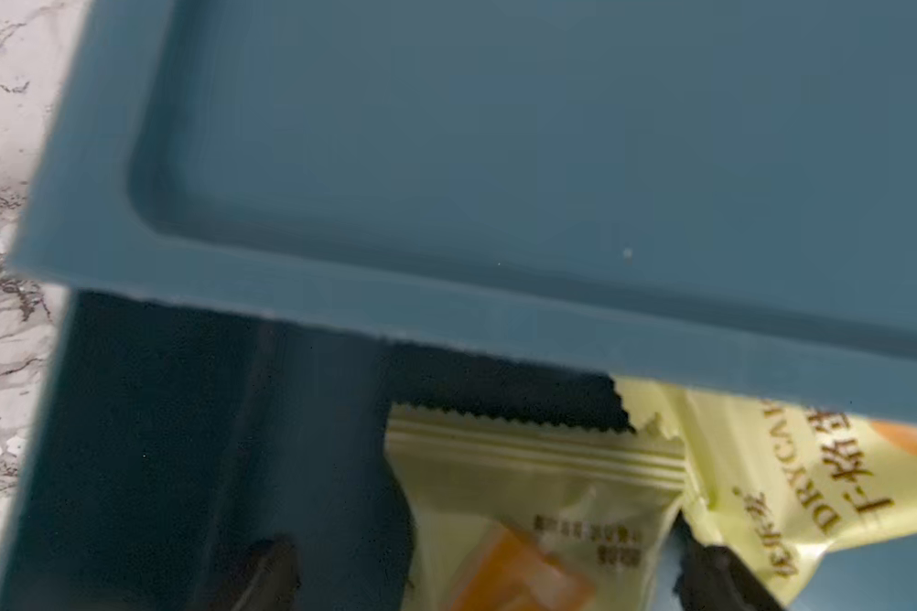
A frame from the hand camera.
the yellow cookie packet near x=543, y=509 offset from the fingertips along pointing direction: 0.5in
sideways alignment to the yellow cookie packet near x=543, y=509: 0.4in right
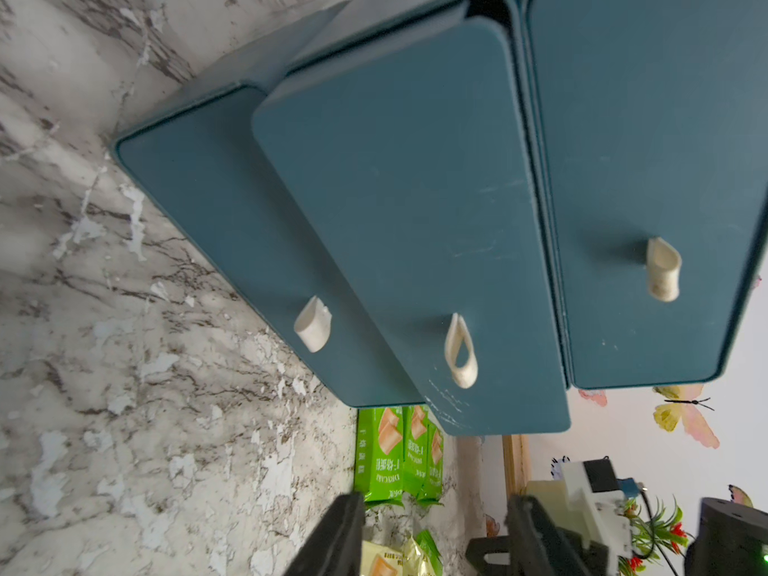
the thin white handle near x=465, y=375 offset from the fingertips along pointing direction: 2.1in
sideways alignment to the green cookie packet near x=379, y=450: 1.6in left
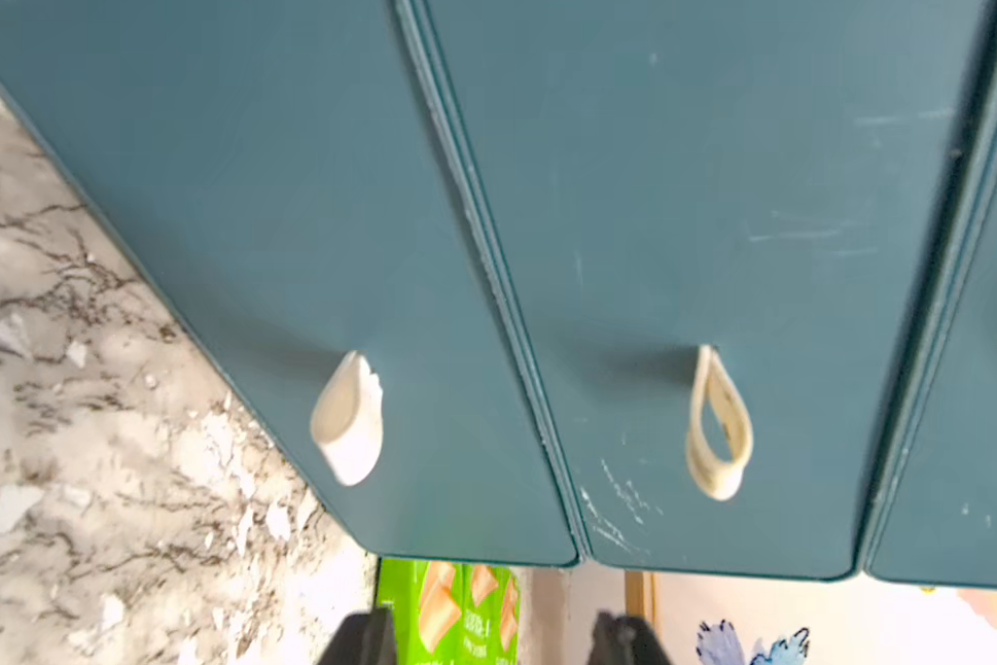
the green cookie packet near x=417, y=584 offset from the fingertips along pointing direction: 4.0in
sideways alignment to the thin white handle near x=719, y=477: 1.6in right
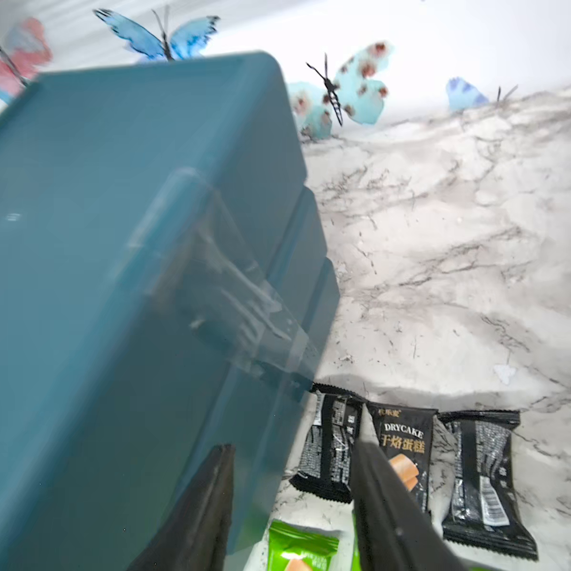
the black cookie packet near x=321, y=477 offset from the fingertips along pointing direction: 3.8in
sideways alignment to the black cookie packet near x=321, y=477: 1.1in right
